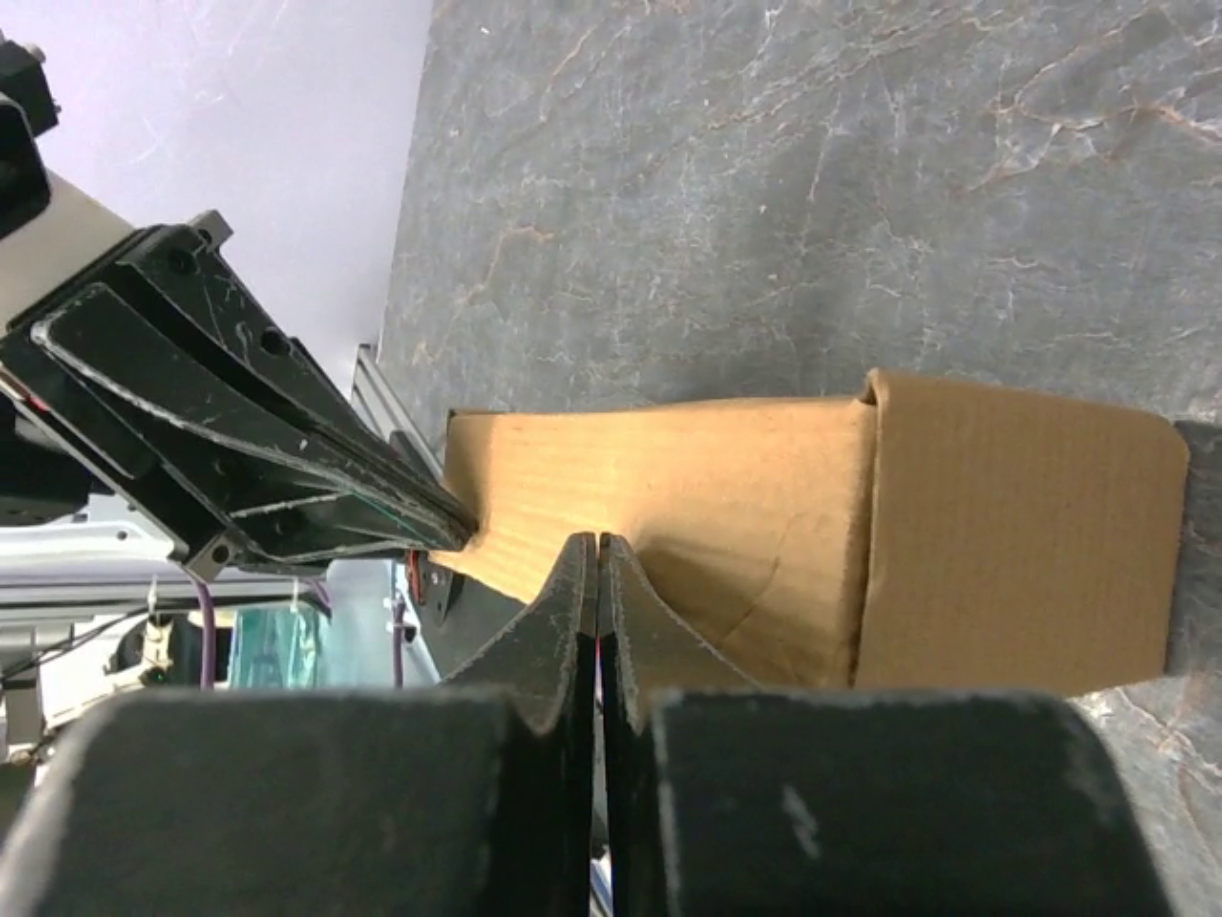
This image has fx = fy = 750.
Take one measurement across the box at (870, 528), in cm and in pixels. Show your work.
Actual size: about 16.3 cm
Edge pixels: (482, 520), (1179, 536)
Apparent size = sqrt((1179 - 482)^2 + (536 - 520)^2) = 697 px
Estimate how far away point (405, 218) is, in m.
0.672
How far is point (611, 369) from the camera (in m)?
0.342
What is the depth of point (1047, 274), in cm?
17.2
